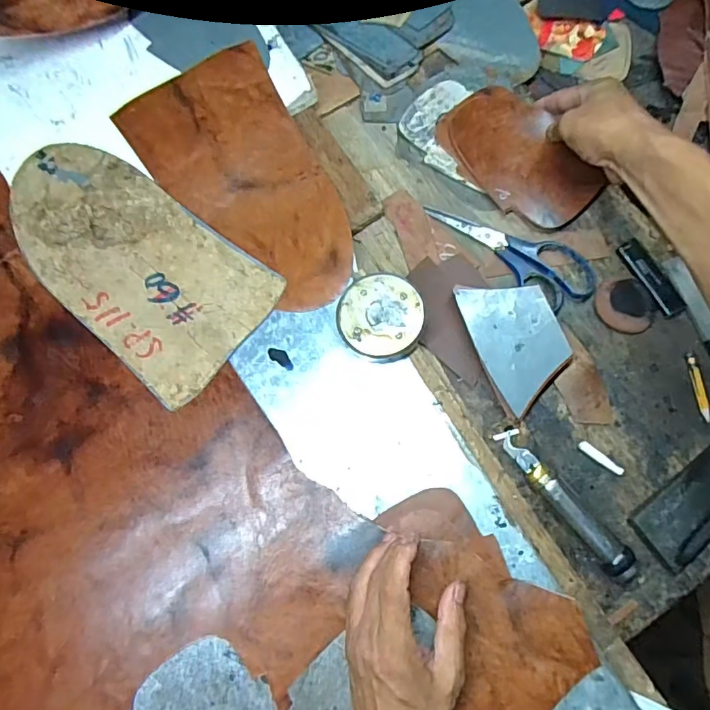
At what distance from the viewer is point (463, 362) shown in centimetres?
47.6

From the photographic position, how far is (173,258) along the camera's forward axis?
486 mm

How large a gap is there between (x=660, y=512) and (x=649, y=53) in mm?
494

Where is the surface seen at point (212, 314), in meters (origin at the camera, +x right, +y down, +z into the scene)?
(-0.134, -0.038, 0.472)

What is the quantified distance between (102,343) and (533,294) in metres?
0.399

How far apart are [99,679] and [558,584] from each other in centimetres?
37.1

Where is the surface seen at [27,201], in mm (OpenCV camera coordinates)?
(-318, -149, 490)

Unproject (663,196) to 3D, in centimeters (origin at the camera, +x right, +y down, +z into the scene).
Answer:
(22.9, -11.8, 37.4)

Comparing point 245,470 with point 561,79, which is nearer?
point 245,470

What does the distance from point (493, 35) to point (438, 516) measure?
509mm

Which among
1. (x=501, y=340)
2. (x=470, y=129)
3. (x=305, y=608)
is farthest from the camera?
(x=470, y=129)

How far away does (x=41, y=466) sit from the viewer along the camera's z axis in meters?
0.449

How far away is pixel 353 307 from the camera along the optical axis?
0.447m

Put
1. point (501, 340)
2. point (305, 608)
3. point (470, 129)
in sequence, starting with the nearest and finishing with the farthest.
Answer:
point (305, 608) → point (501, 340) → point (470, 129)

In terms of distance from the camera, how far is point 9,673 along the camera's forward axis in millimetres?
406

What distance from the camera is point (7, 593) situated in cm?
42.1

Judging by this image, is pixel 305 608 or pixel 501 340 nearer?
pixel 305 608

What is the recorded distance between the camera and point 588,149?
43.0 centimetres

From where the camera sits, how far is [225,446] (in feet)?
1.461

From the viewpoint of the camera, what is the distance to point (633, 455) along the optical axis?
0.448m

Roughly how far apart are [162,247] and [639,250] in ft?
1.506

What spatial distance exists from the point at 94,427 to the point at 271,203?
0.265 metres
